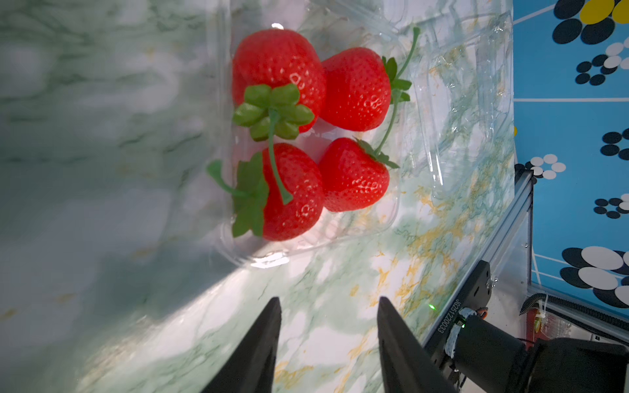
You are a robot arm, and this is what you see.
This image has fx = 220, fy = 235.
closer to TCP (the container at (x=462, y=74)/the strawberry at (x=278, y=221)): The strawberry
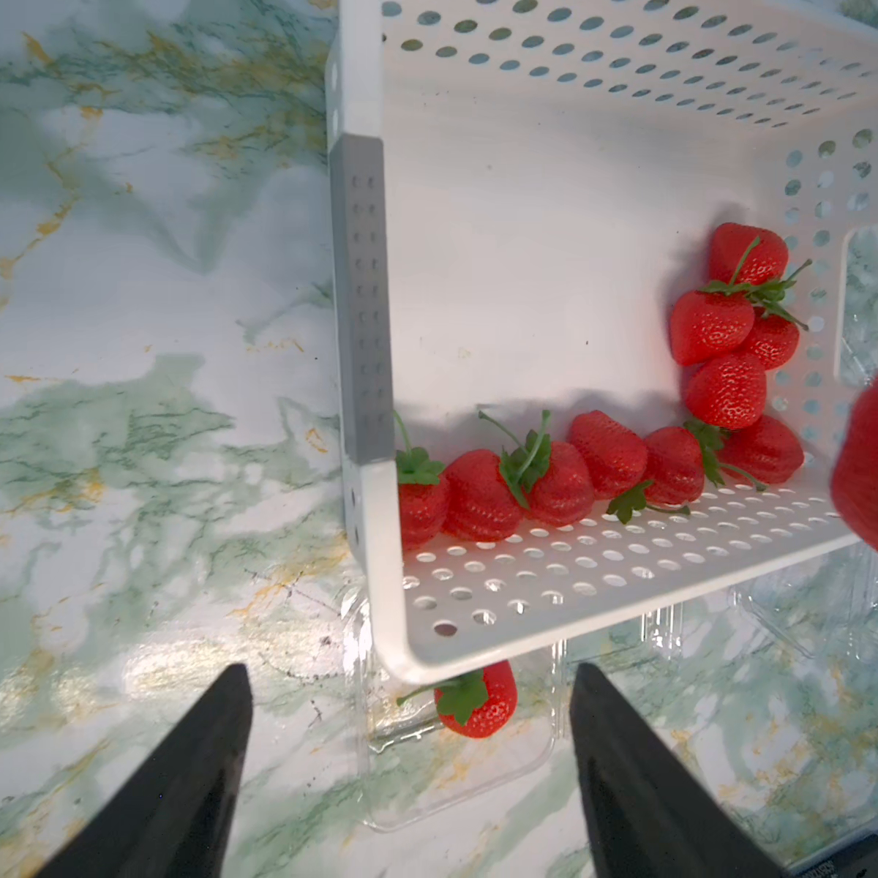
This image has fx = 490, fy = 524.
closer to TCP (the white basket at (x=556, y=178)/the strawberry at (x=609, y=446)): The strawberry
